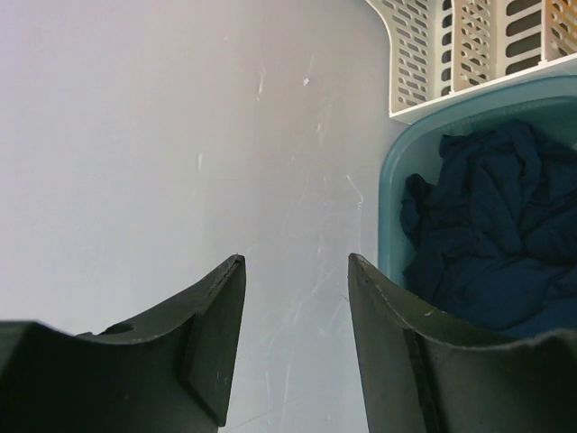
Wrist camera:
[request] Need depth of the spot at 471,48 from the camera. Report lengths in meters.
[reply] about 0.369 m
[request] Would you say the spot at 137,220 or the spot at 500,299 is farther from the camera?
[reply] the spot at 500,299
[request] which is deeper the spot at 287,400 or the spot at 395,29
[reply] the spot at 395,29
[request] Estimate depth: the spot at 49,256. Report lengths in meters.
[reply] about 0.248 m
[request] Work out how far the spot at 353,404 is from the camera's viewpoint. Report lengths in meters.
[reply] about 0.400 m
[request] Measure the straight-line distance from the spot at 353,404 to the spot at 500,299. Report lengths in meters.
[reply] about 0.199 m
[request] Measure the straight-line distance from the spot at 395,29 to the spot at 471,48. Report lengths in meters.
[reply] about 0.095 m
